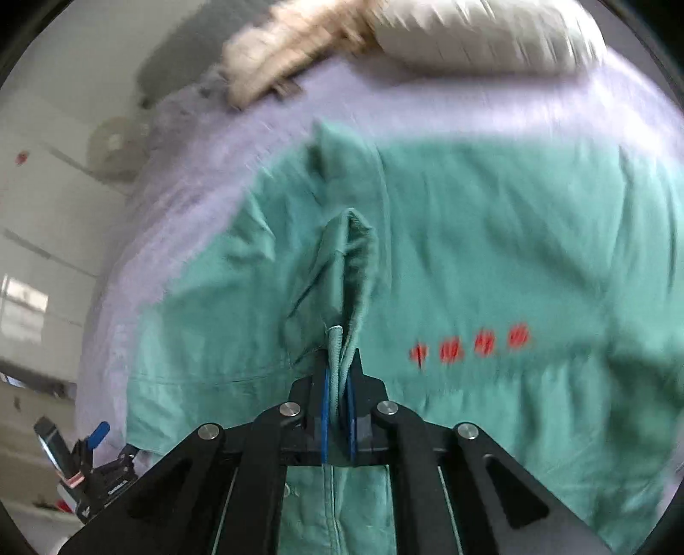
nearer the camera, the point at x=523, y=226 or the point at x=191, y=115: point at x=523, y=226
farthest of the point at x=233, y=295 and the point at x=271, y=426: point at x=233, y=295
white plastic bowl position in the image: not in this picture
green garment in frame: yes
